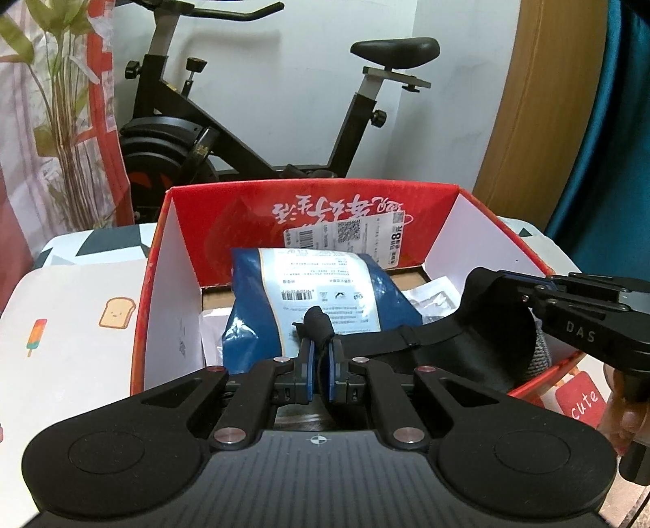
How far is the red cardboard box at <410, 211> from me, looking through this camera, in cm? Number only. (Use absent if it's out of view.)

31.1

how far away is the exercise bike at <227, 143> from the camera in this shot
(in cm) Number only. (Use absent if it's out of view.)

75.3

